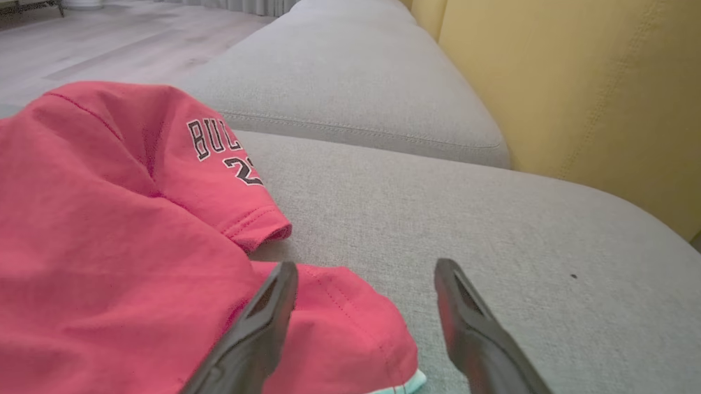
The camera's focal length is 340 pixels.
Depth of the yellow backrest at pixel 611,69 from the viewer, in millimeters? 430 mm.
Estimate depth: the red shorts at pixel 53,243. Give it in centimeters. 13.0 cm.
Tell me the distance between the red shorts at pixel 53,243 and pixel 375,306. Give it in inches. 5.1 in.
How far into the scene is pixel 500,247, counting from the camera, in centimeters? 23.4 cm.
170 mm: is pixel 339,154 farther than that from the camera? Yep.
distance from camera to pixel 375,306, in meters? 0.151 m.
